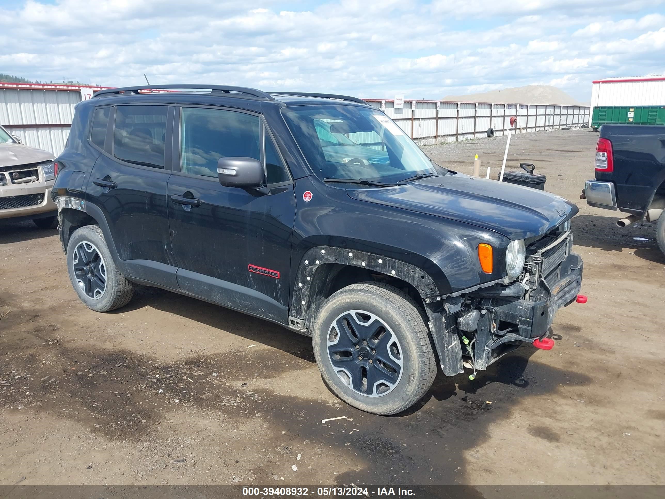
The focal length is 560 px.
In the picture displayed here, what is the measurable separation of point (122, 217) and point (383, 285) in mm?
2553

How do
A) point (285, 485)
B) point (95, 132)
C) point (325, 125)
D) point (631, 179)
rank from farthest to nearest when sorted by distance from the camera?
point (631, 179) > point (95, 132) > point (325, 125) > point (285, 485)

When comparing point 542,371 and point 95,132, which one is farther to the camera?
point 95,132

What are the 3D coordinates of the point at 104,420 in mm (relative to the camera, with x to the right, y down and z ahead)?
(-1506, 1127, 3717)

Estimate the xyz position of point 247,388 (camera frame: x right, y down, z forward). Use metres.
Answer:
(-0.63, 1.02, 4.15)

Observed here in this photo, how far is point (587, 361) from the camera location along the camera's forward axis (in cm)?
454

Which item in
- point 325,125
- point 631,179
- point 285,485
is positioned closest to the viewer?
point 285,485

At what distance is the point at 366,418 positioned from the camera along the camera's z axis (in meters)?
3.72

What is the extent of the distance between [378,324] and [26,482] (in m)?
2.18

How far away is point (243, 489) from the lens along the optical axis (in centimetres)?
303

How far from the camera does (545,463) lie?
324 cm

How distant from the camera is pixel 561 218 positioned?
151 inches

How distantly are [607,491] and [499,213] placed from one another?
5.45 feet

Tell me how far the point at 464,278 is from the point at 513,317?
17.1 inches

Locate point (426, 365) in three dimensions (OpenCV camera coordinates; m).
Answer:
(0.57, 0.70, 3.41)

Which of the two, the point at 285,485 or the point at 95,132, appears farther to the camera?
the point at 95,132

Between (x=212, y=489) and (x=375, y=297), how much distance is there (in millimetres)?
1431

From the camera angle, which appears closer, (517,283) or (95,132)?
(517,283)

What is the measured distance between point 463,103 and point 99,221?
3408 centimetres

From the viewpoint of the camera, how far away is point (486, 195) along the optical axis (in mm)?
3914

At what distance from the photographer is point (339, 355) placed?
12.5ft

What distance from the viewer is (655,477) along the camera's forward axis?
309 cm

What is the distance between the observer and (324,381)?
4.20 m
